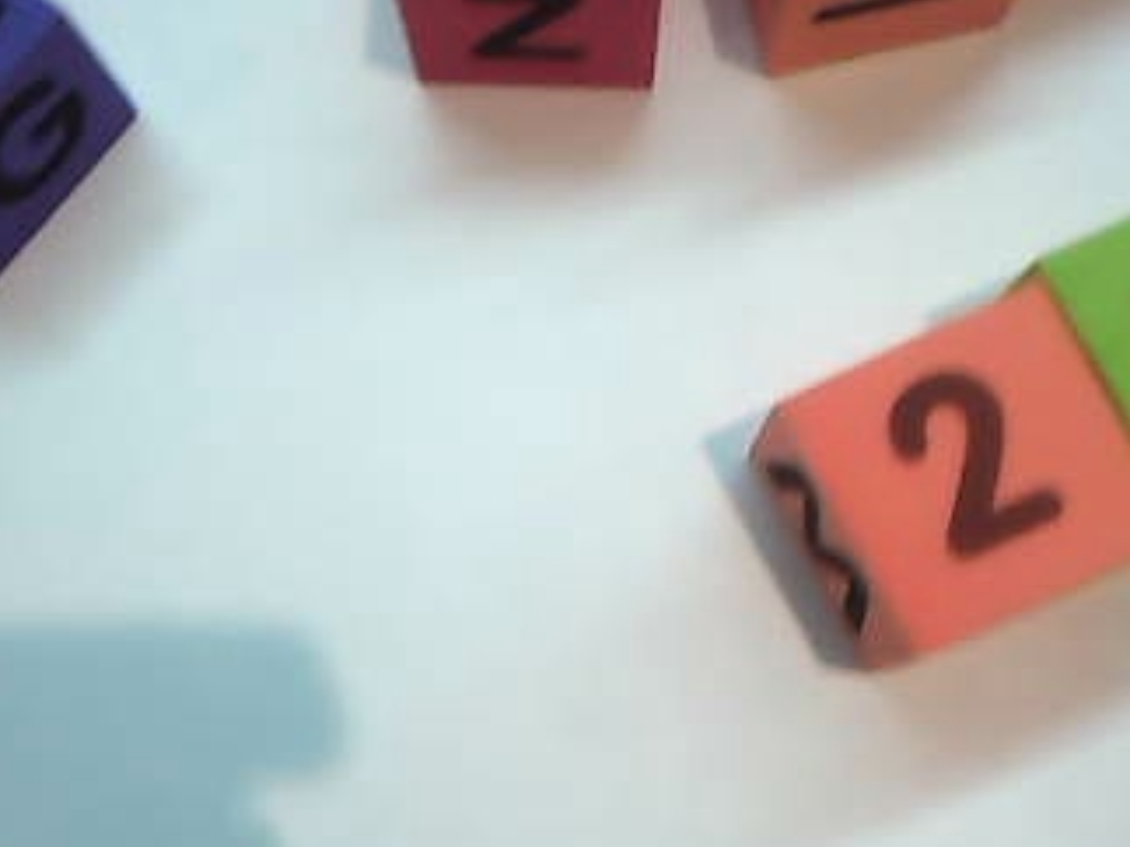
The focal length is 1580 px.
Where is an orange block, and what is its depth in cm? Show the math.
Position in the image: (963, 477)
Edge pixels: (810, 552), (1112, 406)
Span in pixels = √((1112 - 810)² + (552 - 406)²) = 335 px
True span ≈ 5.7 cm
Depth = focal length · true span / span in pixels = 1580 · 5.7 / 335 = 26.9 cm
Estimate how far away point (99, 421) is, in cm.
32.8
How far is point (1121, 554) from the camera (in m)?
0.260
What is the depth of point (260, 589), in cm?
32.0
